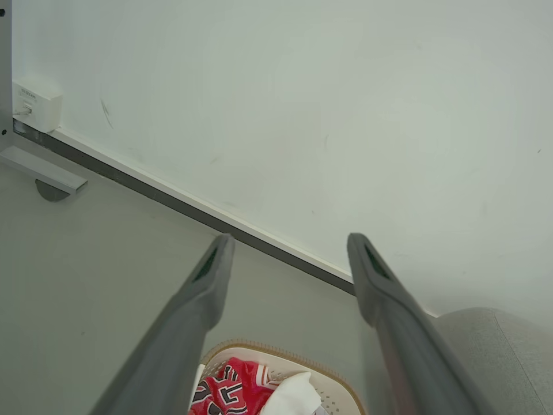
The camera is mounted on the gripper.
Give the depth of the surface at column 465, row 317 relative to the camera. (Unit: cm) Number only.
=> 56.6
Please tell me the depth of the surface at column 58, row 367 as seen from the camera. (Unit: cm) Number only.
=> 42.3
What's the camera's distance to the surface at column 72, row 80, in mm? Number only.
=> 636
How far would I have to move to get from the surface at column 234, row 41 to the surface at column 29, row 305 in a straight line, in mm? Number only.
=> 604
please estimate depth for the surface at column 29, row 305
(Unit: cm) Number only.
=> 46.6
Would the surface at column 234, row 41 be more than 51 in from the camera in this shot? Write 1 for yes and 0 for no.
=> 0
